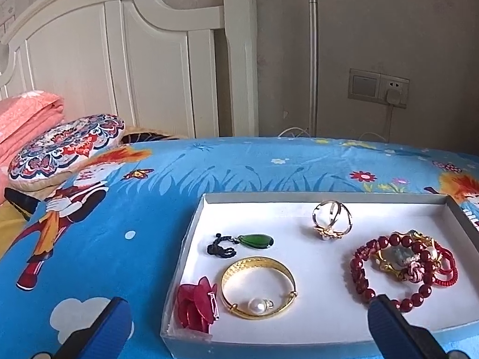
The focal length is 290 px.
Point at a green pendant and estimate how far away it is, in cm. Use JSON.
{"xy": [258, 240], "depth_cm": 27.6}
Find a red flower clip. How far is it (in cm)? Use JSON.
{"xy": [197, 307], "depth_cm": 17.7}
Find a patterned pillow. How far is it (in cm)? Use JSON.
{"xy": [65, 146], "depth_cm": 59.9}
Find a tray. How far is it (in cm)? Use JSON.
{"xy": [265, 353], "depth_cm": 17.1}
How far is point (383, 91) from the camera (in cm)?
69.8
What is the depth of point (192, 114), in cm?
86.4
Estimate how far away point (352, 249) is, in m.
0.266
